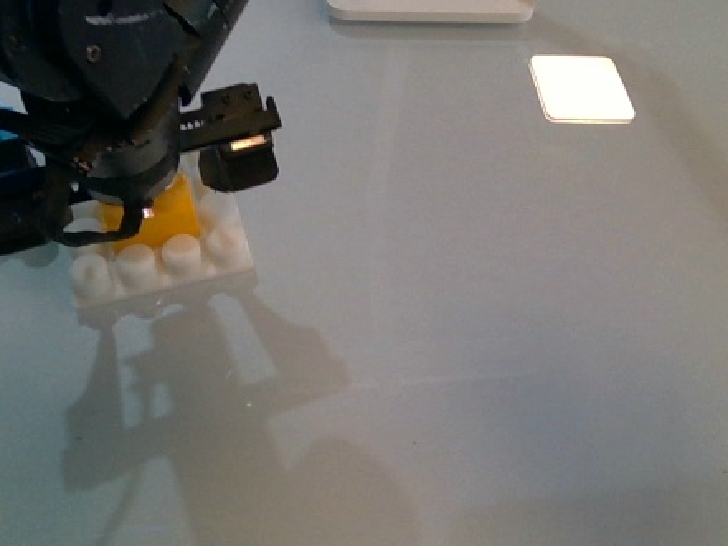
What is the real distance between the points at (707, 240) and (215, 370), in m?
0.468
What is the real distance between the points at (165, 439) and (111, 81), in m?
0.283
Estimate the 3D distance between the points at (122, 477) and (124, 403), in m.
0.045
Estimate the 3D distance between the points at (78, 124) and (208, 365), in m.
0.271
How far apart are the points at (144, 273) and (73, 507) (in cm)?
15.2
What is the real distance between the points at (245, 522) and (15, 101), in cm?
27.8
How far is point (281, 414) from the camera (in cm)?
40.8
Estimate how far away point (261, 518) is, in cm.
38.3
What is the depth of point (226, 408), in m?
0.448
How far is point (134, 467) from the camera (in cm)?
39.1
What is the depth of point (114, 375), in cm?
42.8
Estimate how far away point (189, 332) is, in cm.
45.6
